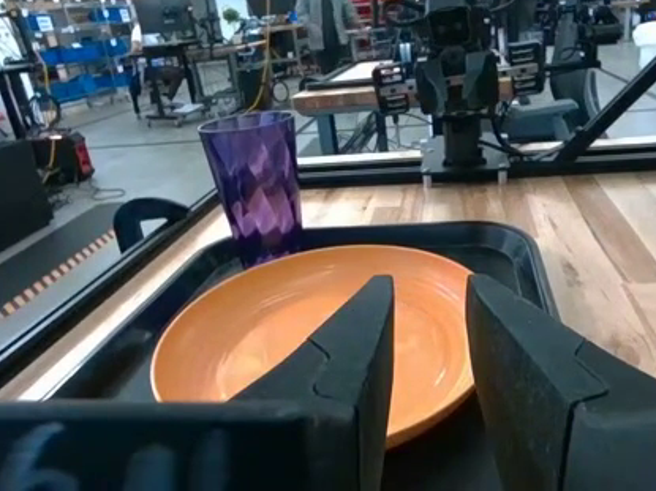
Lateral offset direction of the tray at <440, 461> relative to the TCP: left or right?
right
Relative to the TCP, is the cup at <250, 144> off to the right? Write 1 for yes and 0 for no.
0
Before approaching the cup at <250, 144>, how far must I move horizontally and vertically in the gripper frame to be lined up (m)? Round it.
left by 0.14, down by 0.05
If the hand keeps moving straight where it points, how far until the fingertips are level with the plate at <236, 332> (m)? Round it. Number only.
0.27
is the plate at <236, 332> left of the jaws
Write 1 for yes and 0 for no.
1
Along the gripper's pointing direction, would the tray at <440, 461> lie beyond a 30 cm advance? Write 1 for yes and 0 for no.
0
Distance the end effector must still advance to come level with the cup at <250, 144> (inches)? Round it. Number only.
14
